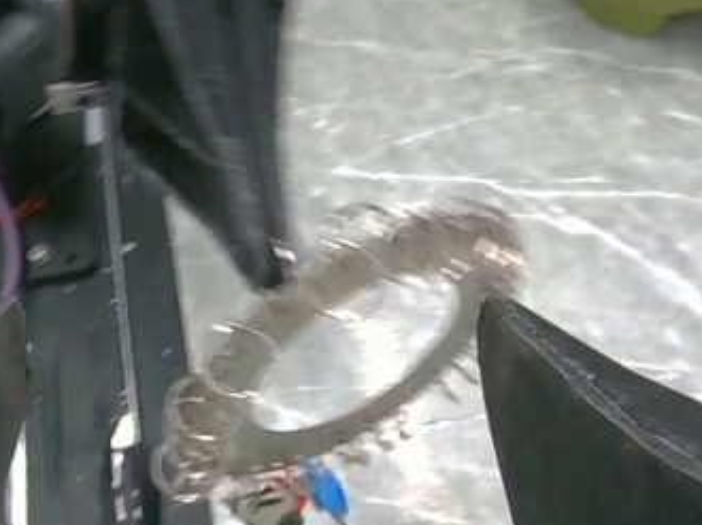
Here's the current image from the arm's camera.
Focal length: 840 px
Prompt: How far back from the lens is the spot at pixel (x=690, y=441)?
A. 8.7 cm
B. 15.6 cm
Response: A. 8.7 cm

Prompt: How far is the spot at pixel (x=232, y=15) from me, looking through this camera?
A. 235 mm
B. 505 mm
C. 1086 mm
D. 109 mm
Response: A. 235 mm

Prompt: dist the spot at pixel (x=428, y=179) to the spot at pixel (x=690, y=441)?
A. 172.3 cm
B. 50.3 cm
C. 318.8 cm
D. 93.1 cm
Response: B. 50.3 cm

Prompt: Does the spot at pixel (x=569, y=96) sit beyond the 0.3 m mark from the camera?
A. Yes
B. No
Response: A. Yes

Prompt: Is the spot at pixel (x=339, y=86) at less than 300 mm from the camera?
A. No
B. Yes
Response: A. No

